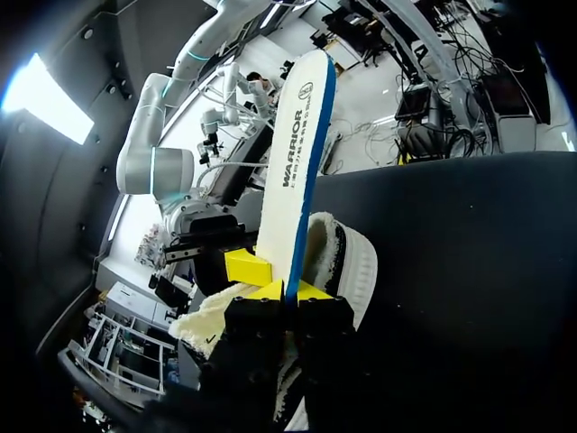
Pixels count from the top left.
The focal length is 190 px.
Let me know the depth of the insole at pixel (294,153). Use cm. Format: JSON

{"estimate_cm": 10.6}

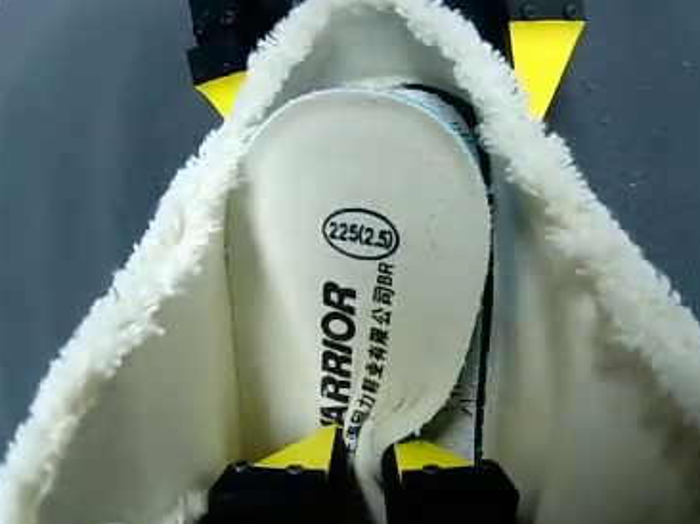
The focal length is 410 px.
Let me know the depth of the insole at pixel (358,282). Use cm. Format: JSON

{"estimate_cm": 8.4}

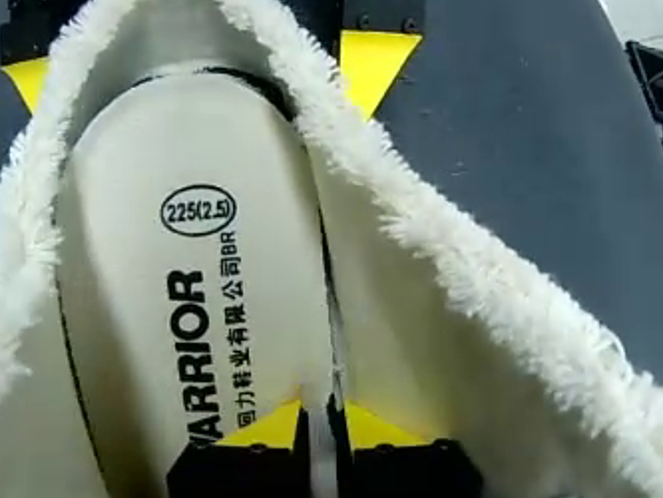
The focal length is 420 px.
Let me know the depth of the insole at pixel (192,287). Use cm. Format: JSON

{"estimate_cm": 8.8}

